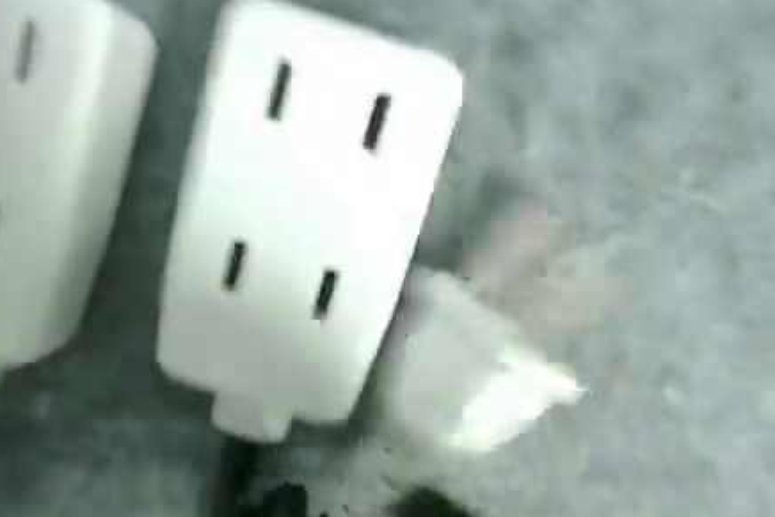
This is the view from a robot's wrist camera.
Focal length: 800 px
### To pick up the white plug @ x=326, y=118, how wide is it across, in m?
A grasp on the white plug @ x=326, y=118 requires a jaw opening of about 0.031 m.

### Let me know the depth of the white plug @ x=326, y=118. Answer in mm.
The z-distance from the camera to the white plug @ x=326, y=118 is 101 mm.

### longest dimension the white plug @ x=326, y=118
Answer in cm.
The overall length of the white plug @ x=326, y=118 works out to 5.8 cm.

